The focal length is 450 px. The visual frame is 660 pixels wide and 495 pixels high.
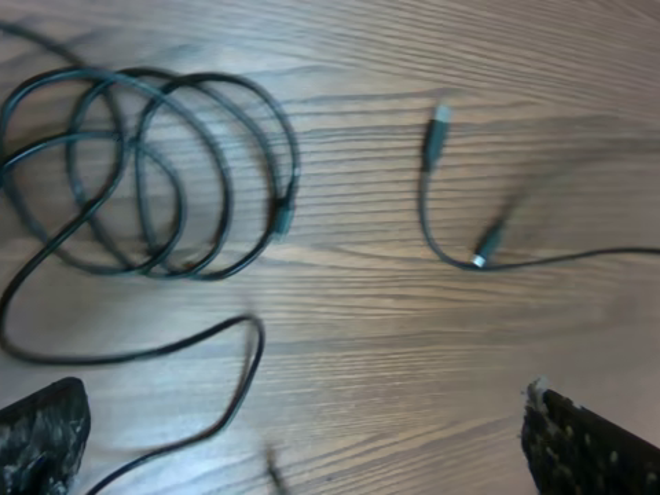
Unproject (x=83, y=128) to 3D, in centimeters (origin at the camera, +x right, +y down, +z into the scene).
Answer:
(-14.0, -6.8, 24.7)

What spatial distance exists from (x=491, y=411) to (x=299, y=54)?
0.357 meters

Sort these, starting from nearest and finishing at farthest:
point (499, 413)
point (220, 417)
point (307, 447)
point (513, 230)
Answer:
point (220, 417) < point (307, 447) < point (513, 230) < point (499, 413)

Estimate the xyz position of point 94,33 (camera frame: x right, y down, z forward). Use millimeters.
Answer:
(-130, -118, 239)

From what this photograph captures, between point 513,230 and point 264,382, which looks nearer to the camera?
point 264,382

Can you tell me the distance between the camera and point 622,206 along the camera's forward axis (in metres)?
0.426

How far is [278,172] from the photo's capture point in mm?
296

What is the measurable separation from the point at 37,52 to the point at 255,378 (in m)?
0.243

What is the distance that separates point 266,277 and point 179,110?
0.121 m

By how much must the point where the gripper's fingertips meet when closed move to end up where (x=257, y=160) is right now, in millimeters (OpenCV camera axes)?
(-43, -91, 194)

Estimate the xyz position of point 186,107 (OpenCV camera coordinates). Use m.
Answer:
(-0.087, -0.084, 0.266)

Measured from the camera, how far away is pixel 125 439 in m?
0.298

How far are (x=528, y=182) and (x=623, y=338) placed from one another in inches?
8.97

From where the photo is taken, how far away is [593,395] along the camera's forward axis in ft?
1.567

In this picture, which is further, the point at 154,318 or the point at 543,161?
the point at 543,161

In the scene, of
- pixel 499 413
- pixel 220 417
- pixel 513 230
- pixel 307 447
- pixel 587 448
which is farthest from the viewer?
pixel 499 413

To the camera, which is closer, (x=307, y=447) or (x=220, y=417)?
(x=220, y=417)

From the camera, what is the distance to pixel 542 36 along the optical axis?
349 millimetres

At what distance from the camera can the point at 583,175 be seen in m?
0.398

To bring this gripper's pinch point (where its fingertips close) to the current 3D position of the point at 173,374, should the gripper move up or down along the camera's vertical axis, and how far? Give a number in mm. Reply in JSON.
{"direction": "down", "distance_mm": 53}

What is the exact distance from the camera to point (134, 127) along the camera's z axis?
25.7 cm

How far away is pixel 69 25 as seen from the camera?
0.767ft

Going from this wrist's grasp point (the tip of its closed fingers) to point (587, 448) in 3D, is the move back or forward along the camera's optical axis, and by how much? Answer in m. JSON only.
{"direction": "back", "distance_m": 0.019}

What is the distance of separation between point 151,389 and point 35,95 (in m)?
0.194

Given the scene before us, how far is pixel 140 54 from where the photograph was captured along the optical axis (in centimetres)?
25.0

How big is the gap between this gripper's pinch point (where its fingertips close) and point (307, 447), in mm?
291

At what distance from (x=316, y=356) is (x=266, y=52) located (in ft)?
0.708
